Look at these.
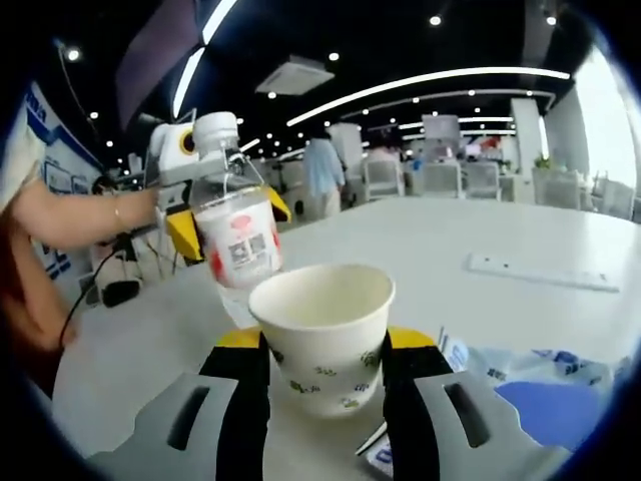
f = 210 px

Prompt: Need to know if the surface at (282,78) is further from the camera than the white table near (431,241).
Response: yes

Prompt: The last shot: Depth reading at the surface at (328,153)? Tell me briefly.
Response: The camera is 236.4 centimetres from the surface at (328,153).

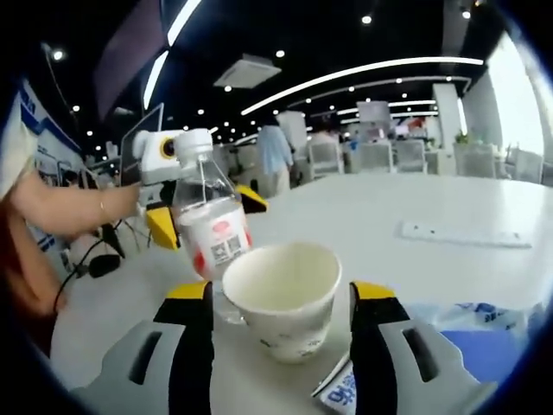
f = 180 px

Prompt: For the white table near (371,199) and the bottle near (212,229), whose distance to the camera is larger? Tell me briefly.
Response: The farther one is the white table.

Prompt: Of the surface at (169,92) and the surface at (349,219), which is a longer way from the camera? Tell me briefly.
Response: The surface at (169,92) is further.

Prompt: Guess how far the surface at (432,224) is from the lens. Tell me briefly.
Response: About 24.3 centimetres.

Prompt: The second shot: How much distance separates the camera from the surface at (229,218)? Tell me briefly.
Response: It's roughly 13.0 centimetres from the lens.

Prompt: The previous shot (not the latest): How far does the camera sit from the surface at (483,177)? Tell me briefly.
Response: Roughly 200.2 centimetres from the viewpoint.

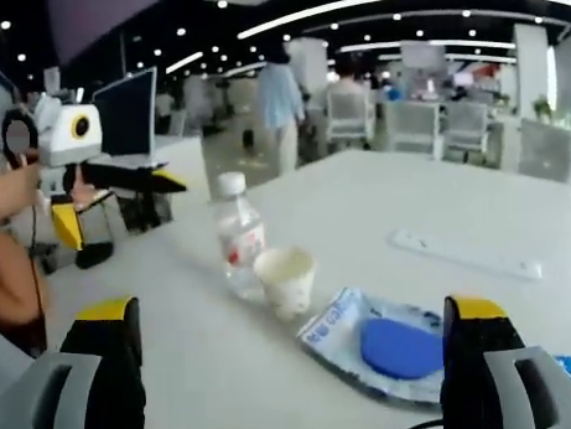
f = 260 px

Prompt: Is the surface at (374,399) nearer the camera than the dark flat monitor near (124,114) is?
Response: yes

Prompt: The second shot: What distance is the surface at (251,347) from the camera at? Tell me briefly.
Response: The depth is 12.0 centimetres.

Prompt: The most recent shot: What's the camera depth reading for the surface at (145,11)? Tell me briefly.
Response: Close to 39.1 centimetres.

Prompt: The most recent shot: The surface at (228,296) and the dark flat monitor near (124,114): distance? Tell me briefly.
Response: Close to 57.4 centimetres.

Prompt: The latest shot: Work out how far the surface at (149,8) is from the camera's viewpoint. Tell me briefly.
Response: Approximately 37.9 centimetres.

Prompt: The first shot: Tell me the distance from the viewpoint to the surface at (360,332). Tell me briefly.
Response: The depth is 7.1 centimetres.

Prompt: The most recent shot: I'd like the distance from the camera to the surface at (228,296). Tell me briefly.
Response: Estimated at 36.6 centimetres.

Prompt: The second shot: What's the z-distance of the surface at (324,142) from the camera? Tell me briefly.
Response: The surface at (324,142) sits about 249.0 centimetres away.

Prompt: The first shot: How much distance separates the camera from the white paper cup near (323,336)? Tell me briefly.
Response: Its depth is about 6.9 centimetres.

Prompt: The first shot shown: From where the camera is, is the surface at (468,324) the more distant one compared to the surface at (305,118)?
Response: no

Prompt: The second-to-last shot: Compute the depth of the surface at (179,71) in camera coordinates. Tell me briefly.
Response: Its depth is about 209.3 centimetres.

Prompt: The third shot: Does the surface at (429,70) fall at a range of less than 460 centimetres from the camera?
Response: yes

